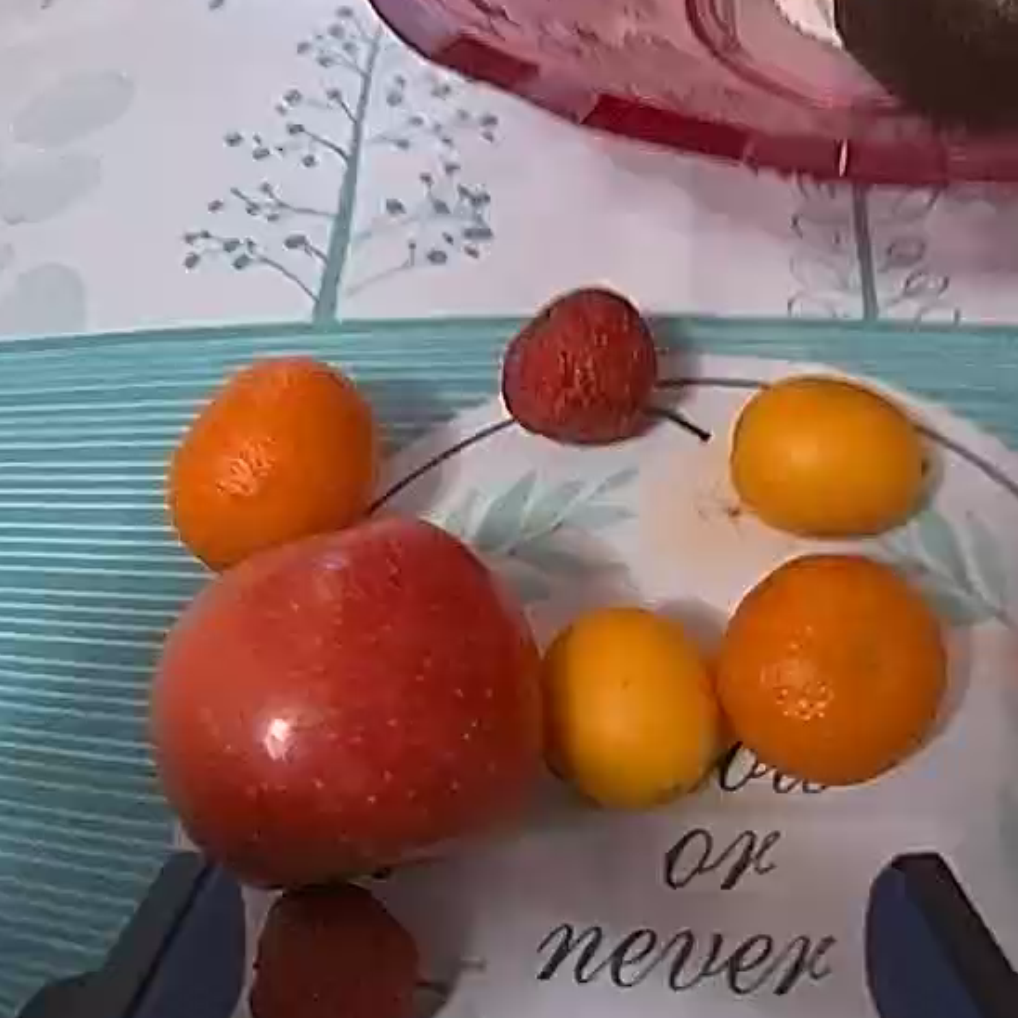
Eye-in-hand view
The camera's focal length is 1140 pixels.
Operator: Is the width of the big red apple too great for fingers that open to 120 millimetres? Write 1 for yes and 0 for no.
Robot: 0
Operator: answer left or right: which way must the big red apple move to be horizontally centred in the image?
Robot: right
